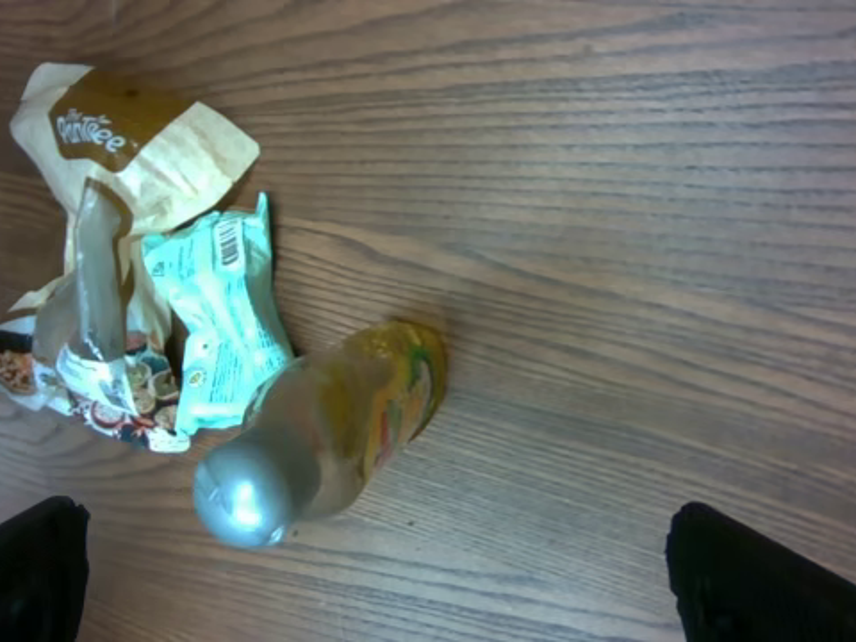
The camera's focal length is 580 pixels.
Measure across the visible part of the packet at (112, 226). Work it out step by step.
Actual span ≈ 19.0 cm
Edges: (68, 412), (145, 91)
Apparent span = √((145 − 68)² + (412 − 91)²) = 330 px
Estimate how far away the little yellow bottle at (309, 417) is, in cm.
20.0
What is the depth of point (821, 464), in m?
0.257
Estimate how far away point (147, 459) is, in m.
0.374
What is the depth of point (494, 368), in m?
0.297
